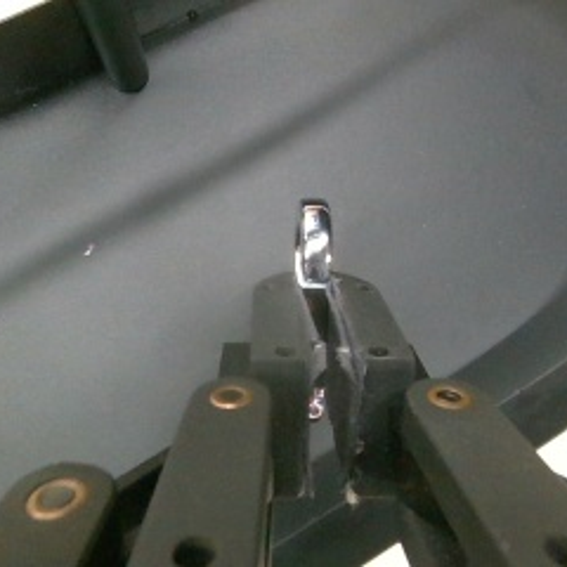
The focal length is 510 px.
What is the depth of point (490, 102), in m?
0.16
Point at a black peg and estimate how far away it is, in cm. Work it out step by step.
Location: (112, 46)
Edges: (98, 50), (137, 32)
Size in pixels = √((137 - 98)² + (50 - 32)²) = 43 px
Physical size ≈ 1.1 cm
Distance from the camera = focal length × physical size / size in pixels = 510 × 1.1 / 43 = 13.0 cm
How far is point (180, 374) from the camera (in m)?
0.15
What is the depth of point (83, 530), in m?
0.05
